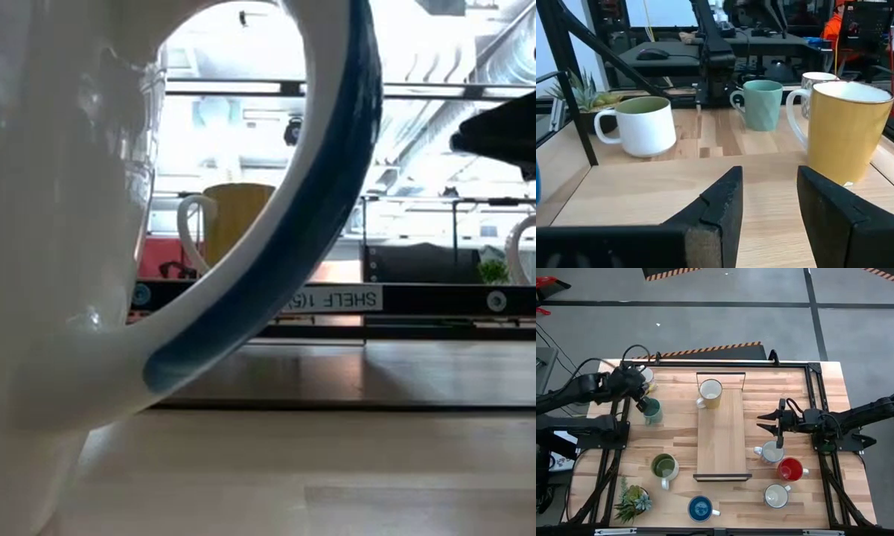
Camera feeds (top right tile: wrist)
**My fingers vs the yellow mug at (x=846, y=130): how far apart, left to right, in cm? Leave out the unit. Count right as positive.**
9.6

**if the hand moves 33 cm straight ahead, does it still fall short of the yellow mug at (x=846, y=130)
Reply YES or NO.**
NO.

